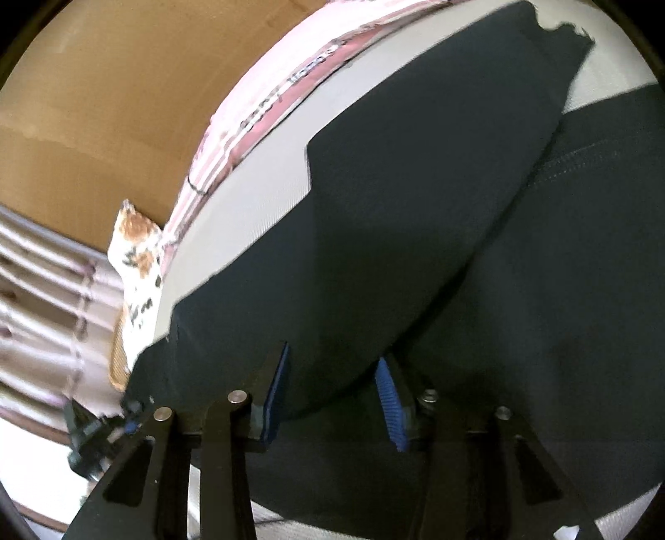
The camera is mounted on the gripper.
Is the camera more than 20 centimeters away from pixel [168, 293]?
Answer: Yes.
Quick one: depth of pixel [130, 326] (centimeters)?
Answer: 75.3
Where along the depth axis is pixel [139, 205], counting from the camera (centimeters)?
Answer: 69.4
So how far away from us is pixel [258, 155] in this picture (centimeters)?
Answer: 37.4
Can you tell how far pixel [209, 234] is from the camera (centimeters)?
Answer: 41.6
